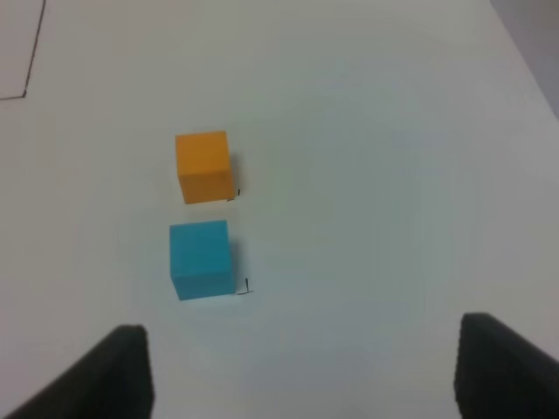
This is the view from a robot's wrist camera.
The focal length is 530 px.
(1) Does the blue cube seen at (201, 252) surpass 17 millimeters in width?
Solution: Yes.
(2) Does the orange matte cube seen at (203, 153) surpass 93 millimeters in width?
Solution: No.
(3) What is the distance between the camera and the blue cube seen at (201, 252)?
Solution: I'd estimate 362 millimeters.
